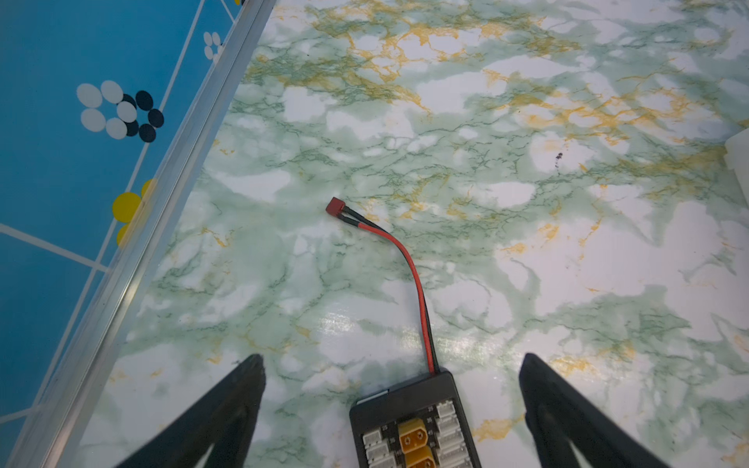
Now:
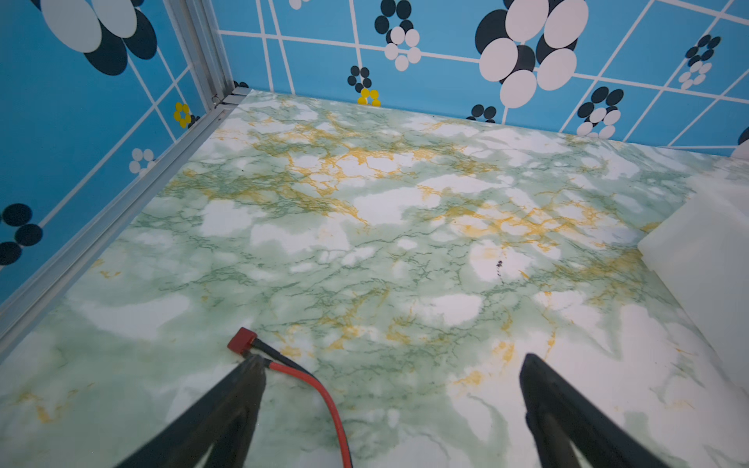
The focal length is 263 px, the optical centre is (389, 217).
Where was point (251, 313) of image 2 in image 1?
[338, 187]
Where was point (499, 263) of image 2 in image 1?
[558, 155]
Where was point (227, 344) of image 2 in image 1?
[325, 208]
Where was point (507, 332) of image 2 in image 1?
[554, 217]
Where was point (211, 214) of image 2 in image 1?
[289, 101]
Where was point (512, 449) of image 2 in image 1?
[540, 297]
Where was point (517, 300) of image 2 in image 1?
[569, 190]
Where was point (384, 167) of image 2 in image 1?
[447, 47]
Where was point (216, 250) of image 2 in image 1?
[301, 135]
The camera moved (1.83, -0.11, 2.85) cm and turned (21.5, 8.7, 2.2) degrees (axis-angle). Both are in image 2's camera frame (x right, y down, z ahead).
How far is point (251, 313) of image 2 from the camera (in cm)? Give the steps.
Match in image 1: (338, 187)
Lens distortion: small
With the camera's turn undone = (338, 187) rotated by (-21.5, -8.7, -2.2) degrees = (293, 292)
Shift in x = 293 - 251 = 42 px
Pixels from centre = 293 - 389 = -96 px
Depth = (focal length · move right - pixels from centre · move ahead) / shift = (263 · 1.83 - (-96) · 2.85) / 42 = (481.29 - (-273.6)) / 42 = 754.89 / 42 = 18.0 cm
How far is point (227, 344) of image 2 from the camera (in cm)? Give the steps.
Match in image 1: (325, 208)
Lens distortion: small, but non-square pixels can throw off triangulation
Depth ≈ 16.9 cm
